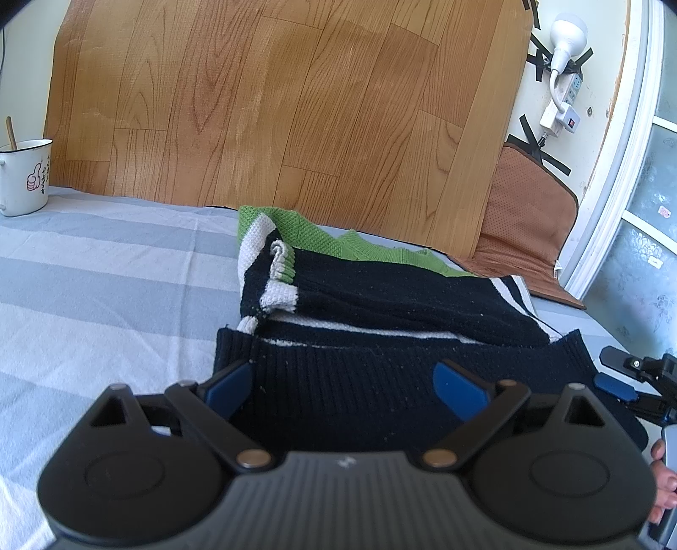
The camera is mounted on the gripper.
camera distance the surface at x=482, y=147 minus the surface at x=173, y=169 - 3.8 in.
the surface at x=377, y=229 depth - 20.5 in.
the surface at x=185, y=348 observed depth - 7.2 in.
